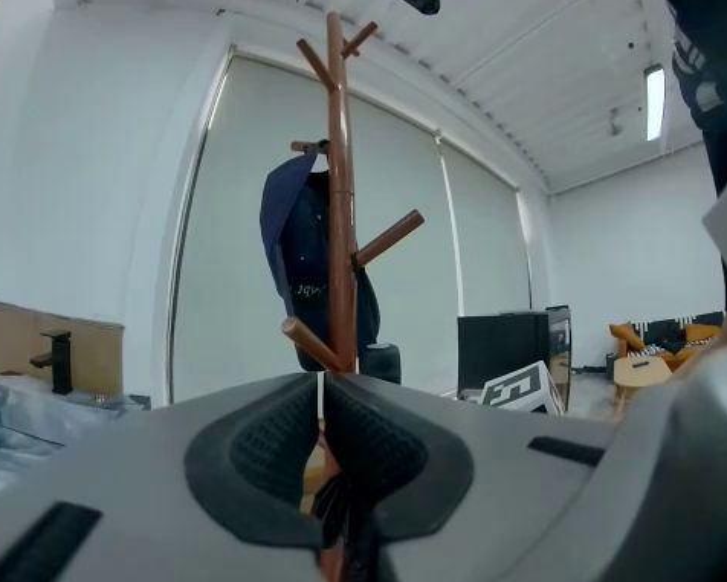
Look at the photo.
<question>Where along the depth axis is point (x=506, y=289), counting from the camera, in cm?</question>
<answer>234.2 centimetres</answer>
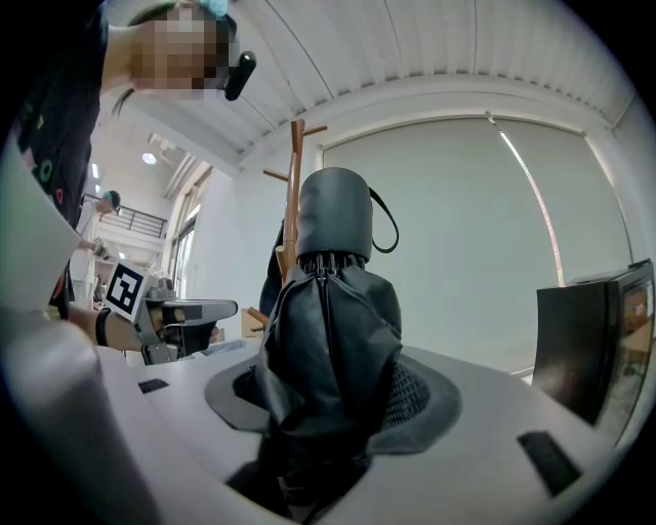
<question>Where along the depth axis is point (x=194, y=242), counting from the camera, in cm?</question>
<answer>223.4 centimetres</answer>
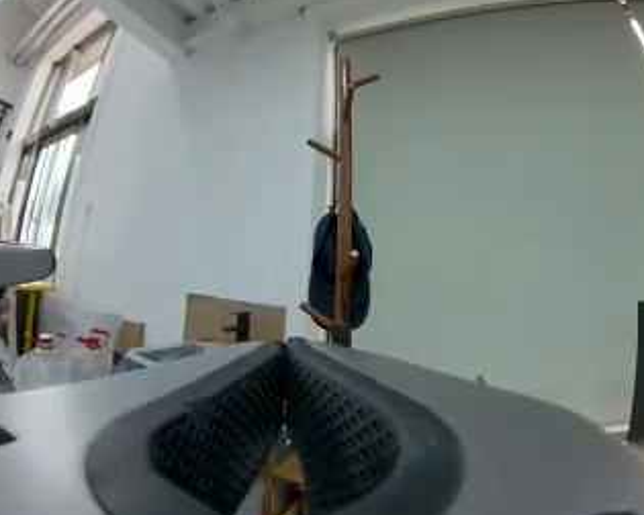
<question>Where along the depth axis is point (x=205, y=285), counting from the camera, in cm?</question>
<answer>166.4 centimetres</answer>
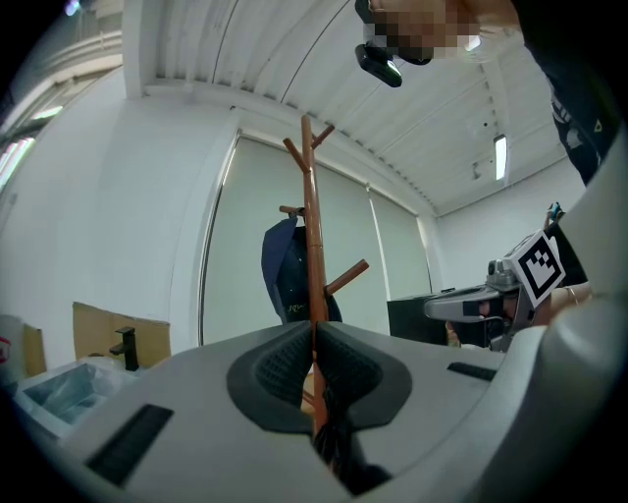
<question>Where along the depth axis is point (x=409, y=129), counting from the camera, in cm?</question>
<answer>149.4 centimetres</answer>
